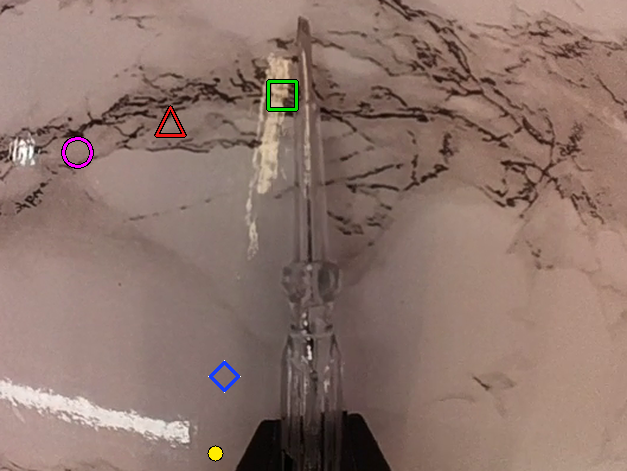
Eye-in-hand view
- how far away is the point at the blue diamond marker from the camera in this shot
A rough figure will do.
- Roughly 0.09m.
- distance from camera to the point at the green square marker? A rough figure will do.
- Roughly 0.09m.
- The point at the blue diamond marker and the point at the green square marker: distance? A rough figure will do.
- Roughly 0.07m.
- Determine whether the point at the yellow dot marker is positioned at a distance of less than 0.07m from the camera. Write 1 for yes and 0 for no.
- 0
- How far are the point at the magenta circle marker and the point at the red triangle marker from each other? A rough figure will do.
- Roughly 0.03m.
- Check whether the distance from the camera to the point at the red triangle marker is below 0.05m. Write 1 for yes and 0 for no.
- 0
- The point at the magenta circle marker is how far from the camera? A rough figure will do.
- Roughly 0.09m.
